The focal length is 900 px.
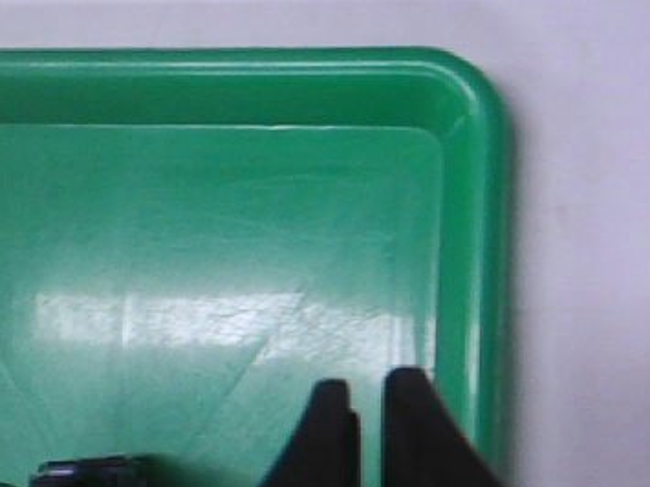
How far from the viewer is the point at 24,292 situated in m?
0.327

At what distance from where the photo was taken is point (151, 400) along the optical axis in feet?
1.026

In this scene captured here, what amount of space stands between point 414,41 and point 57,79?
0.404 feet

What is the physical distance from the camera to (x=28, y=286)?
1.073 feet

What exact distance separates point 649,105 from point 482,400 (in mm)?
114

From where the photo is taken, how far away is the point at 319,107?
0.999ft

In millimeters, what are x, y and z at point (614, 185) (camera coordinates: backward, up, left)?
(-294, 19, -95)

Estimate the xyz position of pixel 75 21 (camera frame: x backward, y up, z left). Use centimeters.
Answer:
(-33.7, 8.3, 9.3)

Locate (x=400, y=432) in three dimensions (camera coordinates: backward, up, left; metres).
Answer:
(-0.097, -0.020, -0.008)

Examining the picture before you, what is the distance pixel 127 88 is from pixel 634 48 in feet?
0.566

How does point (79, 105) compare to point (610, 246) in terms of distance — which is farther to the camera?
point (79, 105)

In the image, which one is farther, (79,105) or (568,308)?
(79,105)

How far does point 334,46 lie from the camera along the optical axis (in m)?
0.291

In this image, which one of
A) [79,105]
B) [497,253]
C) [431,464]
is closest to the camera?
[431,464]

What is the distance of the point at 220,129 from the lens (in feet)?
1.051

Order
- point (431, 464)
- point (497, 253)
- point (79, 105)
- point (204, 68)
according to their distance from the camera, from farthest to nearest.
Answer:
point (79, 105)
point (204, 68)
point (497, 253)
point (431, 464)

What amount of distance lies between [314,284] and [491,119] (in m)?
0.082

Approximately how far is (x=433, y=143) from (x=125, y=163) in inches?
4.35

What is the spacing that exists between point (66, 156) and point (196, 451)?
11.5 centimetres

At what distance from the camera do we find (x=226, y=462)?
30.5cm

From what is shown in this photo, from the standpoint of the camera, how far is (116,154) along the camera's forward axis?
327mm

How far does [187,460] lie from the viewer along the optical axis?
1.008 feet

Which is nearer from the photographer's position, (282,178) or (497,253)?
(497,253)
